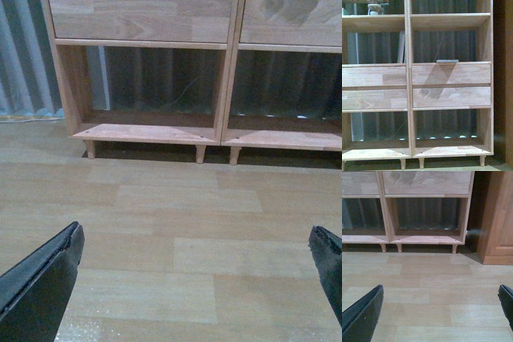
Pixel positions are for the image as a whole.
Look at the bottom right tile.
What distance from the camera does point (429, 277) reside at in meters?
0.936

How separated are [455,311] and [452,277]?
266mm

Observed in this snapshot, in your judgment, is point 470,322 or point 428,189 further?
point 428,189

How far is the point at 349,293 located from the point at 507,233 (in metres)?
1.066

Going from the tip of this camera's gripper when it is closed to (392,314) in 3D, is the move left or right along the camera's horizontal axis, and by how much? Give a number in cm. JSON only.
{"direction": "left", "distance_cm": 18.1}

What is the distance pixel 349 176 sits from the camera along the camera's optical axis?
0.900 m

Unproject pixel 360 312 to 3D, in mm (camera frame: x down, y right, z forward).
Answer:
(29, -35, 72)

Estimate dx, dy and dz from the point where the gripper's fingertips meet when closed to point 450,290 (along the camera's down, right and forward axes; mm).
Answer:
(180, 127, 736)

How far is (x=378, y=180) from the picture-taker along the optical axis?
89.9 centimetres

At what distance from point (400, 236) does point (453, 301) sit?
2.317ft

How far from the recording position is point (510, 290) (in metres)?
0.088

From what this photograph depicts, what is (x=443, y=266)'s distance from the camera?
1.038 metres

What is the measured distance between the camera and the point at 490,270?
0.998m

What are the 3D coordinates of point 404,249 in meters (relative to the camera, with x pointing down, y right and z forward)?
(-0.056, -0.191, 1.207)

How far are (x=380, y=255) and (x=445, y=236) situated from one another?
560mm

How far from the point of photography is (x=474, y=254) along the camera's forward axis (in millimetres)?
1169

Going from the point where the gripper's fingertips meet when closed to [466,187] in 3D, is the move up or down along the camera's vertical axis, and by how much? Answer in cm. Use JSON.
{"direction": "up", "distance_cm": 47.1}

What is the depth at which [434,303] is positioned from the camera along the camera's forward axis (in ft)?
2.488

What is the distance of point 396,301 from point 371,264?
430 mm

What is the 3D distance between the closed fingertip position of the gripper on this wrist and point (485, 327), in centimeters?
65.8

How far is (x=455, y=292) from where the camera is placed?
0.824m

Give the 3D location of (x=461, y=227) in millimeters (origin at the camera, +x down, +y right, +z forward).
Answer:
(-232, 272, 1146)

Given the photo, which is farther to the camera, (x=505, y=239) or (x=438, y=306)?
(x=505, y=239)

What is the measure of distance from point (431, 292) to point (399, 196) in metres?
0.664

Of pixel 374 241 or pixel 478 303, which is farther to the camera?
pixel 374 241
